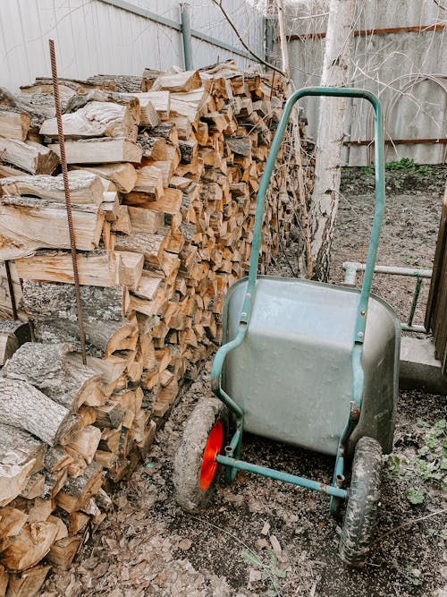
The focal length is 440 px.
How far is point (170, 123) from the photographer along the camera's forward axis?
2219 mm

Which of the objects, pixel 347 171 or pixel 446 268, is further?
pixel 347 171

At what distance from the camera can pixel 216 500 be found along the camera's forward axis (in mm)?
2084

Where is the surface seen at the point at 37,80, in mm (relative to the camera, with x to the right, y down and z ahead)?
(-1052, -1237, 2502)

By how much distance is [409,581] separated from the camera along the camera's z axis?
5.67 feet

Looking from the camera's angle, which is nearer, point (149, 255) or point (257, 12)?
point (149, 255)

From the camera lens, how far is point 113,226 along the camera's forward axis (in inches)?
74.0

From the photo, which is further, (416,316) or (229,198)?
(416,316)

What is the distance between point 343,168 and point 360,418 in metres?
6.45

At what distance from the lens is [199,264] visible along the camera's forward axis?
2793mm

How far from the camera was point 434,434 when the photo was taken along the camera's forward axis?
242 centimetres

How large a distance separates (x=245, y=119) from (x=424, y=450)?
8.38 feet

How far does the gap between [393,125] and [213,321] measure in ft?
18.9

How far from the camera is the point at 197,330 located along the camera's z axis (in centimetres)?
292

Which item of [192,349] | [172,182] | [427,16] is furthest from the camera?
[427,16]

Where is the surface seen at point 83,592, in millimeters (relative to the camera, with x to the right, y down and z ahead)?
(-529, 1112, 1668)

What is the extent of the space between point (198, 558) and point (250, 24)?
6.59 metres

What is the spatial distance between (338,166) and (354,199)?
3462mm

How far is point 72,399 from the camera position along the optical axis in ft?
5.16

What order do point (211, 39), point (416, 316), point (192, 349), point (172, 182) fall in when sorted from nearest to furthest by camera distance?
point (172, 182) < point (192, 349) < point (416, 316) < point (211, 39)

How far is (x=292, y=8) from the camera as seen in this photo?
614cm

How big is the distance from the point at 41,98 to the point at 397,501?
8.30ft

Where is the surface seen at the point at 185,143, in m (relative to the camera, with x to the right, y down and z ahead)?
(-0.20, -0.83, 2.35)
